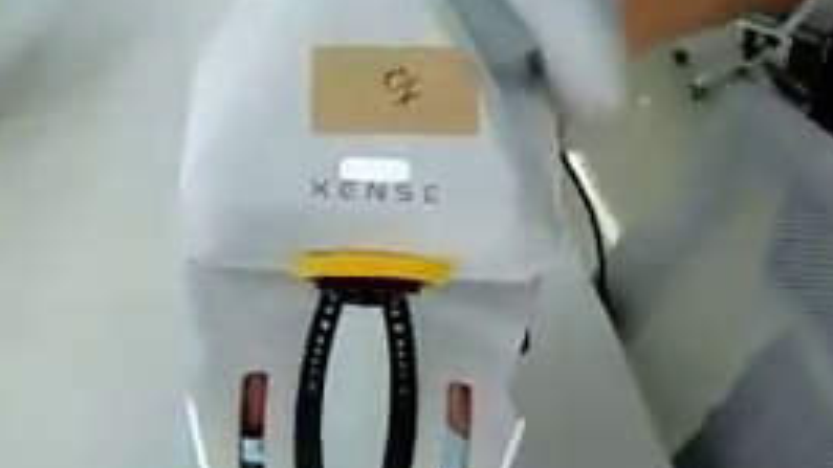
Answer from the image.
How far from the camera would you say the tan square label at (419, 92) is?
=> 98 mm
